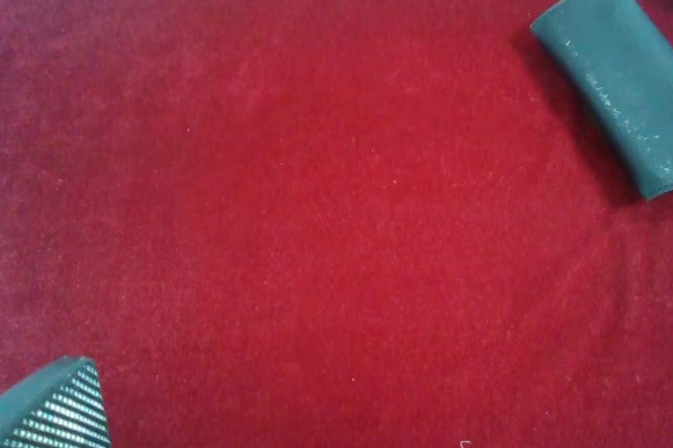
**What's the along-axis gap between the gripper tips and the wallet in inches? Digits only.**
13.5

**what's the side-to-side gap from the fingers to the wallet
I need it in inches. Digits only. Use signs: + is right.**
6.5

